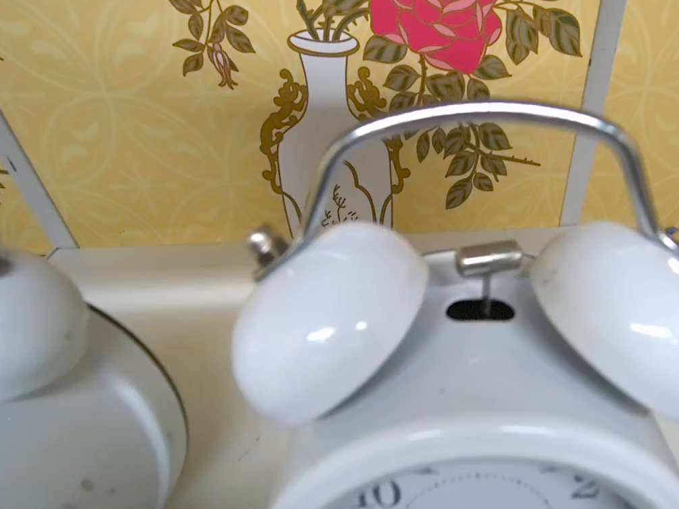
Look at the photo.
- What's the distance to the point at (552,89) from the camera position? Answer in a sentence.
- The point at (552,89) sits 46.0 cm from the camera.
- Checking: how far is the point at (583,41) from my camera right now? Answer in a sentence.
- Relative to the camera, the point at (583,41) sits at a depth of 43.3 cm.
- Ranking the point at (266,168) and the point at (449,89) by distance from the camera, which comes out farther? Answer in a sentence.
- In this photo, of the point at (266,168) and the point at (449,89), the more distant one is the point at (266,168).
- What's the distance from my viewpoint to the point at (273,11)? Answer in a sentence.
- The picture puts the point at (273,11) at a depth of 46.1 cm.
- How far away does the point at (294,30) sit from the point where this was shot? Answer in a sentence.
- Looking through the camera, the point at (294,30) is about 46.7 cm away.
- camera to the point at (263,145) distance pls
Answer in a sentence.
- From the lens, the point at (263,145) is about 53.2 cm away.
